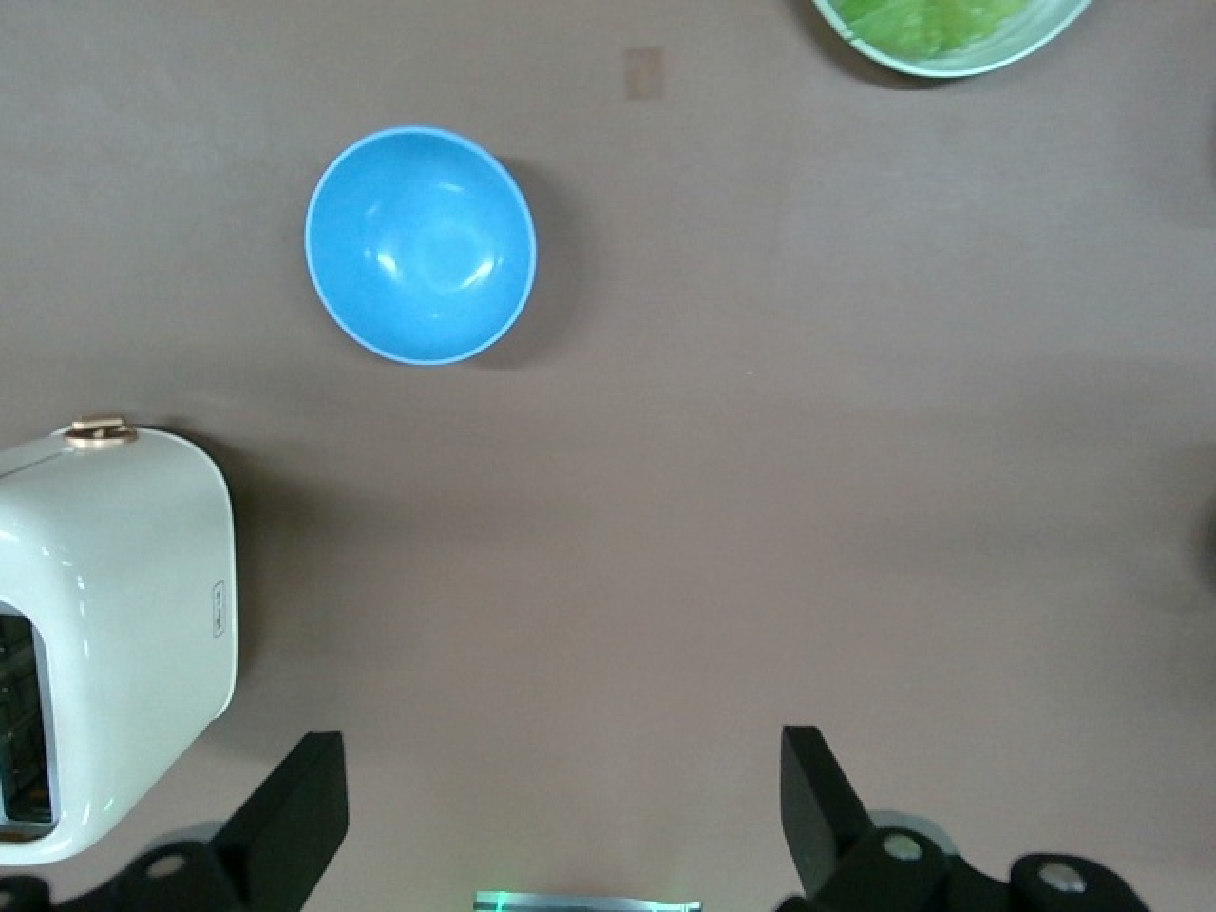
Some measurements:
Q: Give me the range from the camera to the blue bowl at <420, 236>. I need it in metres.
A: approx. 0.475 metres
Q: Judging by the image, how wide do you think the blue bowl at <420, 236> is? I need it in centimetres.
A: approx. 13.4 centimetres
